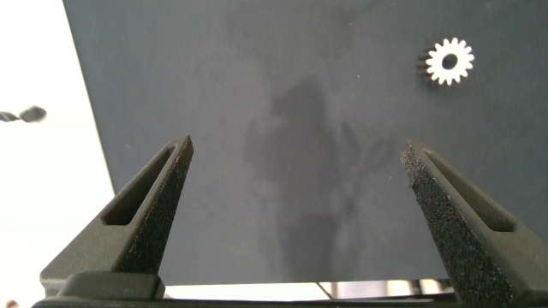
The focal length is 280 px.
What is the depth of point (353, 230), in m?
0.34
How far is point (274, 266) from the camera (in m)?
0.37
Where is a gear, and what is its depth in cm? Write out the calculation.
Pixel: (455, 50)
Opposite edges: (426, 64), (472, 59)
Apparent span = √((472 - 426)² + (64 - 59)²) = 46 px
Real span ≈ 4.3 cm
Distance from the camera = focal length × real span / apparent span = 280 × 4.3 / 46 = 26.2 cm
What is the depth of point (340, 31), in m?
0.29
